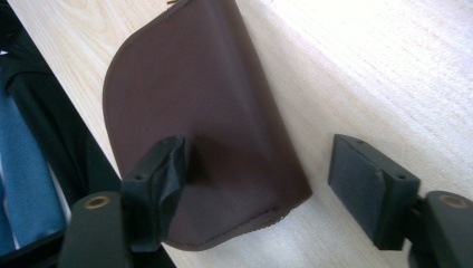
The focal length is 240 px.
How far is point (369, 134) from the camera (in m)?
0.109
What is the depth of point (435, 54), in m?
0.097
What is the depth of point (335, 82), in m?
0.114
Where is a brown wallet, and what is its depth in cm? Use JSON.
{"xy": [186, 87], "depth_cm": 13.5}
